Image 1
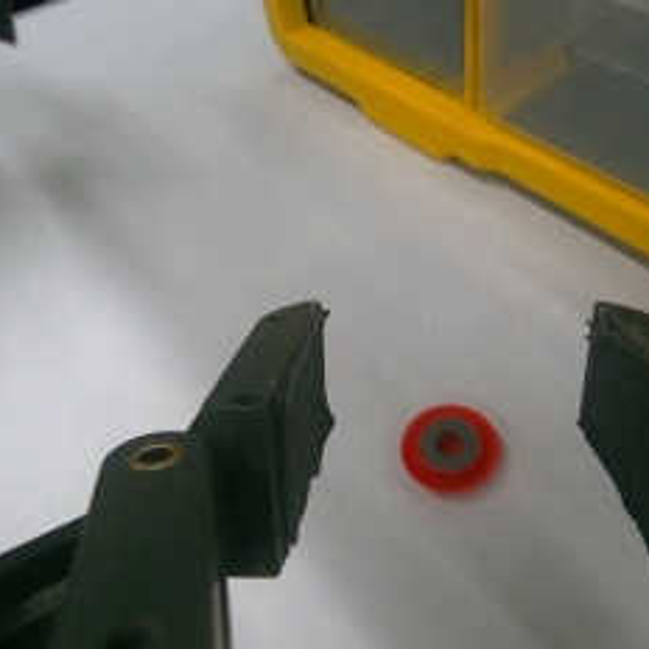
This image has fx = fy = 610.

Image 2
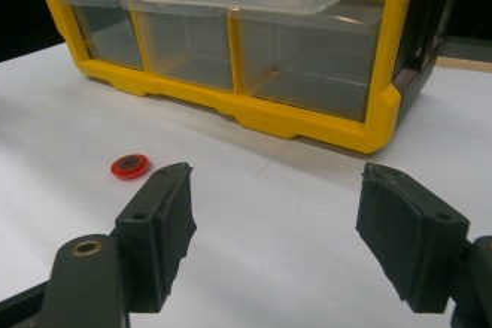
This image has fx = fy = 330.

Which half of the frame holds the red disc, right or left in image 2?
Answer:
left
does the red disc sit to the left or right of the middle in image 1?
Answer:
right
